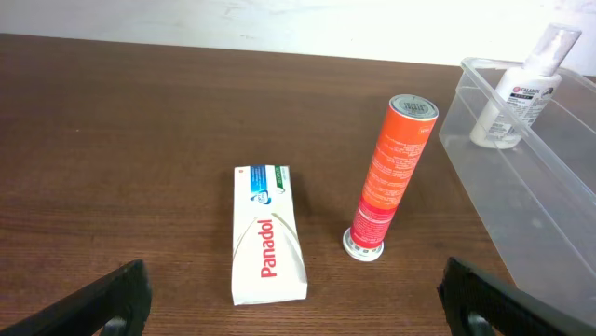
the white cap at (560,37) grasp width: 3.0 cm.
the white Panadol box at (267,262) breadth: 4.7 cm.
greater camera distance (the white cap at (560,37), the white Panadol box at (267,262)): The white cap.
